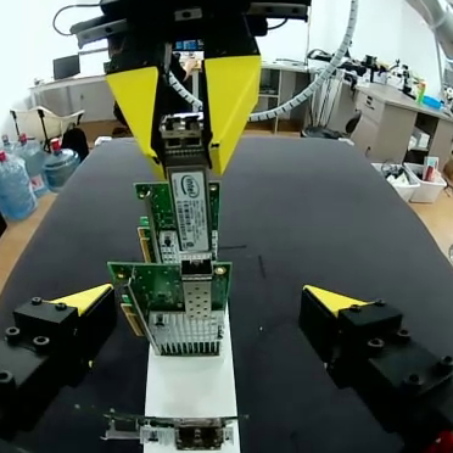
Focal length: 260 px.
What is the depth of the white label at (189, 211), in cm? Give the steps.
True size: about 1.3 cm
Edge pixels: (175, 213), (205, 210)
Size in pixels = sqrt((205 - 175)^2 + (213 - 210)^2) = 30 px
Distance from the camera = focal length * true size / size in pixels = 260 * 1.3 / 30 = 11.3 cm
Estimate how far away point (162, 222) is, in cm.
20.7
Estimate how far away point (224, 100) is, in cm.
11.1
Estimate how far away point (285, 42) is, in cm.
239.2
